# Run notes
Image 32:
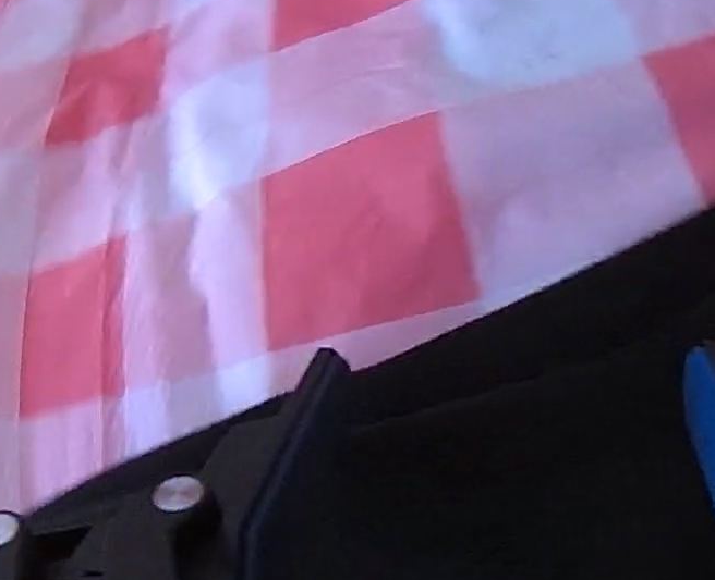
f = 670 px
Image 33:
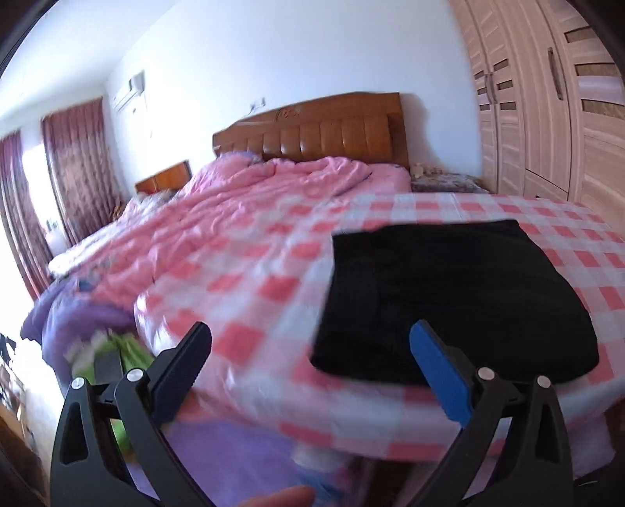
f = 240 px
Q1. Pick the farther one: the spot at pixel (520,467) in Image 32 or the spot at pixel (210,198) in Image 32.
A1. The spot at pixel (210,198) in Image 32.

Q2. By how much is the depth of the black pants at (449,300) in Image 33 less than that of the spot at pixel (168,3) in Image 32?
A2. 3.7 in.

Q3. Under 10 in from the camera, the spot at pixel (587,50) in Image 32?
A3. Yes.

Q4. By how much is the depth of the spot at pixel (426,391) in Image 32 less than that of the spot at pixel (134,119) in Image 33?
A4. 88.9 in.

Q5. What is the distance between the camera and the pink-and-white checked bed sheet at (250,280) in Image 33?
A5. 15.2 in.

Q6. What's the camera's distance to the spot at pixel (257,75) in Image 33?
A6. 65.5 in.

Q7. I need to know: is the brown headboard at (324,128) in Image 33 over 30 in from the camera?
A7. Yes.

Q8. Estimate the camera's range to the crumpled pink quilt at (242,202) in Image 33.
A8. 33.8 in.

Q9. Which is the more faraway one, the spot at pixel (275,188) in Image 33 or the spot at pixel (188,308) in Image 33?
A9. The spot at pixel (275,188) in Image 33.

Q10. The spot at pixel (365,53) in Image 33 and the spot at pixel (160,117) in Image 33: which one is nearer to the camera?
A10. The spot at pixel (365,53) in Image 33.

